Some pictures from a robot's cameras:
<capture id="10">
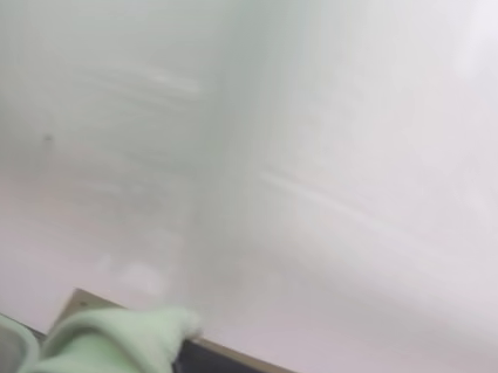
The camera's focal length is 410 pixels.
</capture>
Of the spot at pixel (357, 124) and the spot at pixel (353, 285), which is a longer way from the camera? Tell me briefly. The spot at pixel (353, 285) is deeper.
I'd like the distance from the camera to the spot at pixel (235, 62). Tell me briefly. Maybe 55.0 cm.
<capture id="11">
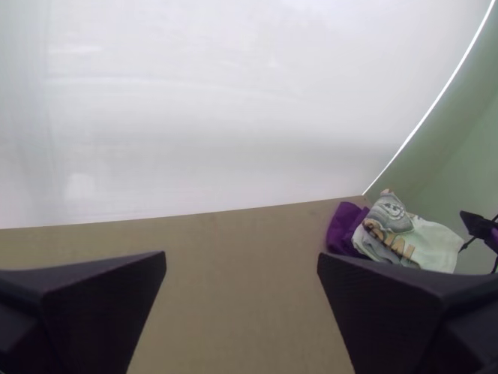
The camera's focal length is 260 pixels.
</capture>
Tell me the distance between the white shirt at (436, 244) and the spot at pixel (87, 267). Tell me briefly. Roughly 75.1 cm.
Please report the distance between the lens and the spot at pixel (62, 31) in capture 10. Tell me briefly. 54.7 cm.
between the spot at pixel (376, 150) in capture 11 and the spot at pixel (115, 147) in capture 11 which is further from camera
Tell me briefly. The spot at pixel (376, 150) in capture 11 is further away.
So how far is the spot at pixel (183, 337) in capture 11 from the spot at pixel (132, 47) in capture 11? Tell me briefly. That's roughly 49.4 cm.
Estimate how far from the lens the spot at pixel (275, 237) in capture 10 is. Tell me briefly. Somewhere near 66.5 cm.
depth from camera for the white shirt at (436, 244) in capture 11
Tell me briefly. Its depth is about 55.4 cm.
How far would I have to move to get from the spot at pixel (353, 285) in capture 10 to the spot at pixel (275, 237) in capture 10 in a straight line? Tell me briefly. It's about 17.2 cm.
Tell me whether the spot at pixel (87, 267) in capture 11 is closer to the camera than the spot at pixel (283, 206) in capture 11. Yes
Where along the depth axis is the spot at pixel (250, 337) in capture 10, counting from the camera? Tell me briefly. 77.3 cm.
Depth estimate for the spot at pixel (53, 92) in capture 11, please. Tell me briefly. Around 33.9 cm.
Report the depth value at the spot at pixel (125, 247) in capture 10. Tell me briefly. Somewhere near 71.4 cm.
